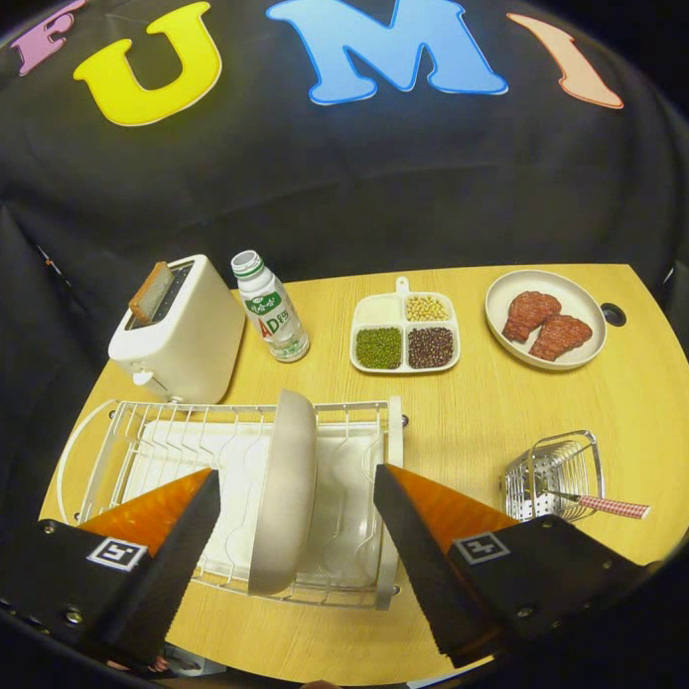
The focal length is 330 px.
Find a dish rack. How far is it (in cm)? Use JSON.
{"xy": [169, 439], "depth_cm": 44.2}
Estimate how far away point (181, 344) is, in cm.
39.2
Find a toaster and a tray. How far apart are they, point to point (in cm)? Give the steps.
Toaster: pixel (174, 343), depth ≈ 38.1 cm
Tray: pixel (381, 308), depth ≈ 50.1 cm
Offset across the image ≈ 29.1 cm
Depth offset = 50.1 − 38.1 = 12.0 cm
Total distance = √(offset across the image² + depth offset²) = √(29.1² + 12.0²) = 31.5 cm
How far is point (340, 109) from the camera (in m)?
0.39
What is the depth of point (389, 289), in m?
0.55
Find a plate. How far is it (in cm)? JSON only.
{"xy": [522, 280], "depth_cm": 44.3}
